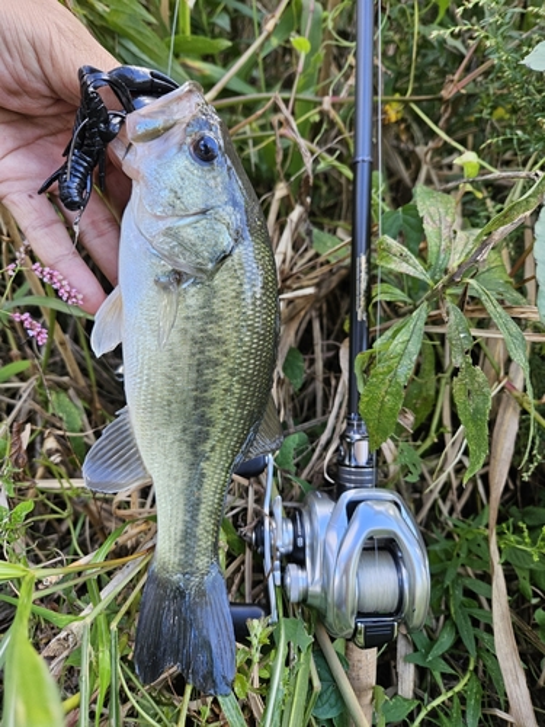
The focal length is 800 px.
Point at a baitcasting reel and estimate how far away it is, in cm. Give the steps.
Pixel: (348, 551)
Edge pixels: (269, 458), (391, 639)
Span in the image = √((391 - 269)² + (639 - 458)²) = 218 px
Actual span ≈ 11.5 cm
Depth = focal length · actual span / span in the image = 800 · 11.5 / 218 = 42.2 cm
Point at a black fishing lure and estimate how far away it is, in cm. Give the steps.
Pixel: (101, 127)
Edge pixels: (60, 198), (137, 66)
Span in the image = √((137 - 60)² + (198 - 66)²) = 153 px
Actual span ≈ 7.6 cm
Depth = focal length · actual span / span in the image = 800 · 7.6 / 153 = 39.7 cm
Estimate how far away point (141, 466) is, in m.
0.435
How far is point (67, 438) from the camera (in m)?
0.504
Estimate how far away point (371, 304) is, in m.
0.463
